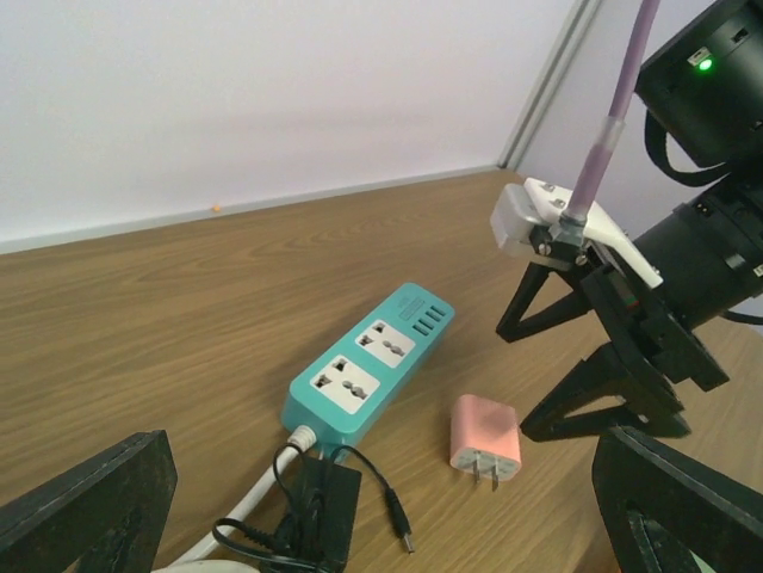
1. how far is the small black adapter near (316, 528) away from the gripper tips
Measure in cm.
13.4 cm
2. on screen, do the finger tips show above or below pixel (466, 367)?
below
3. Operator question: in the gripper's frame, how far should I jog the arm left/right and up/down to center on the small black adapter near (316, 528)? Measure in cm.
left by 2.9 cm, down by 11.1 cm
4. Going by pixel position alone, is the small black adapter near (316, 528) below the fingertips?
yes
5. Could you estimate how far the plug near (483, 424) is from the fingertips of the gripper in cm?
22.1 cm
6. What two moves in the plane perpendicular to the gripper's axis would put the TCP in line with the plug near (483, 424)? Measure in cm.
right by 6.6 cm, down by 13.4 cm
